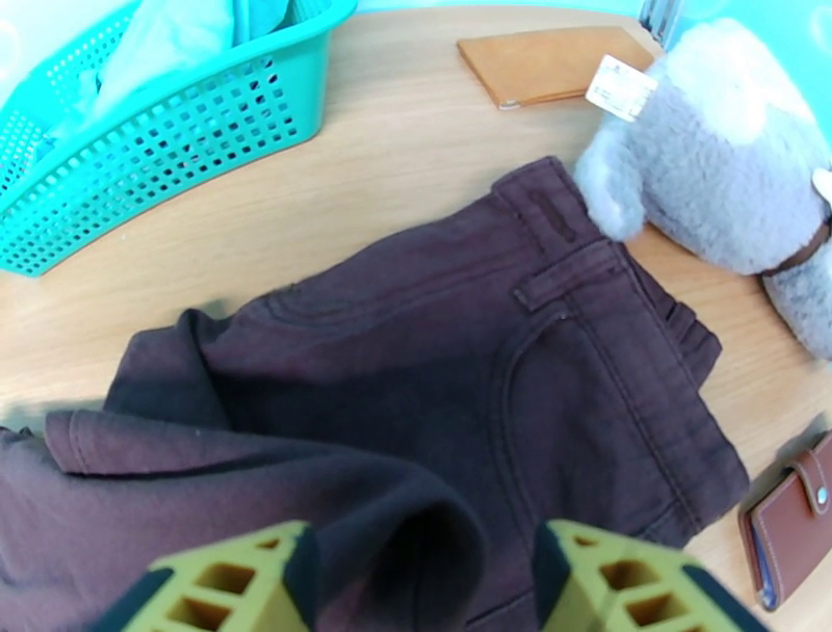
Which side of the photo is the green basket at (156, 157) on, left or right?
left
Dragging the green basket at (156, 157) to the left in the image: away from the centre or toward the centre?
away from the centre
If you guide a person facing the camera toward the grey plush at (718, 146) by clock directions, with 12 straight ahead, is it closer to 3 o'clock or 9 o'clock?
9 o'clock
